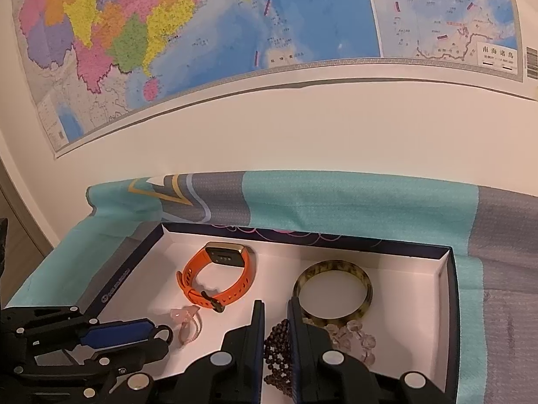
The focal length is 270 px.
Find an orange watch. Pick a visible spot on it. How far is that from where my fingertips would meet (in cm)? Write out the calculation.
Where the fingertips would meet: pixel (276, 315), depth ≈ 12.9 cm
Orange watch: pixel (215, 252), depth ≈ 24.5 cm
Forward = object depth - fingertip depth = 24.5 - 12.9 = 11.6 cm
Right of the fingertips ≈ -5.6 cm
Down from the fingertips ≈ -2.7 cm
Total distance = sqrt(forward^2 + right^2 + down^2) = sqrt(11.6^2 + (-5.6)^2 + (-2.7)^2) = 13.2 cm
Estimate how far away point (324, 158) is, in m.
0.261
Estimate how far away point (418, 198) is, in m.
0.222
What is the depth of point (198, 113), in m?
0.284
